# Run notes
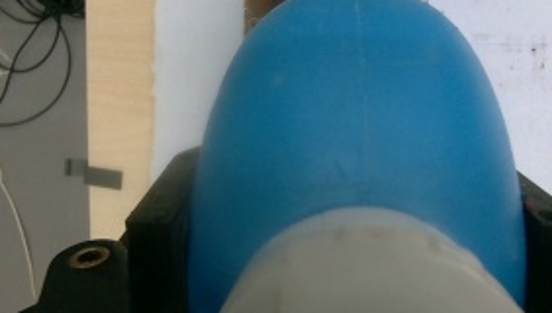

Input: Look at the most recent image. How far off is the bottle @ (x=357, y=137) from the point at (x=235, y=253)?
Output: 2.8 centimeters
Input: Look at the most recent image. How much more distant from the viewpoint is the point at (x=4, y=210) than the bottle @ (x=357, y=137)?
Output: 122.5 centimeters
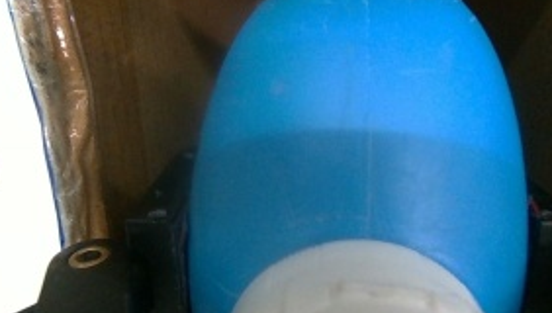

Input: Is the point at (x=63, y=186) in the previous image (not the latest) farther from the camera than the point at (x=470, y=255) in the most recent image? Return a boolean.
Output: True
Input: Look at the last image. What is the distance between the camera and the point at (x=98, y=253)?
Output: 7.0 centimeters
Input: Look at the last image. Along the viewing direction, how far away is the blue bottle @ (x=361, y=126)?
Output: 6.7 centimeters
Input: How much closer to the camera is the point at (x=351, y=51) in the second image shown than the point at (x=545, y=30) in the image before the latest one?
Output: 31.5 centimeters
